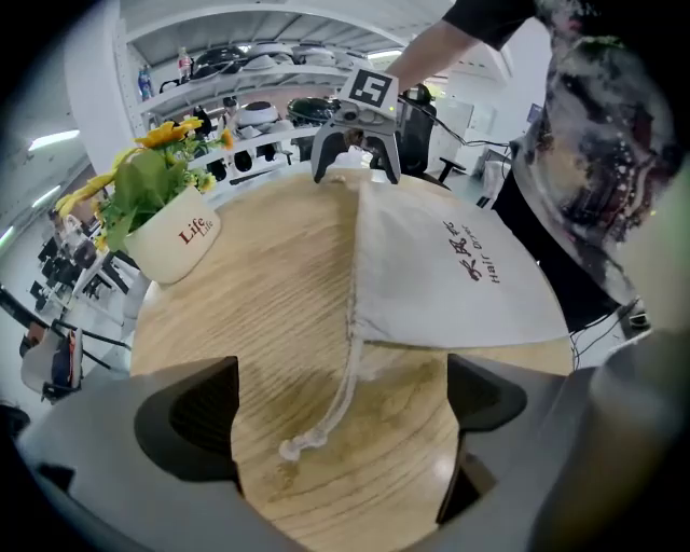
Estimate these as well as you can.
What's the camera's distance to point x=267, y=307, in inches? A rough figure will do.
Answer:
5 in
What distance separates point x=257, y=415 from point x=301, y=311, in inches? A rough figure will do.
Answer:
3 in
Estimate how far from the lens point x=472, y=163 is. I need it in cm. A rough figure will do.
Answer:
248 cm
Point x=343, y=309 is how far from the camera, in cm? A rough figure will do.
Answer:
14 cm
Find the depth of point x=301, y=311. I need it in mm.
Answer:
132 mm
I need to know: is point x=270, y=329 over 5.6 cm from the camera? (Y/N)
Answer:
Y
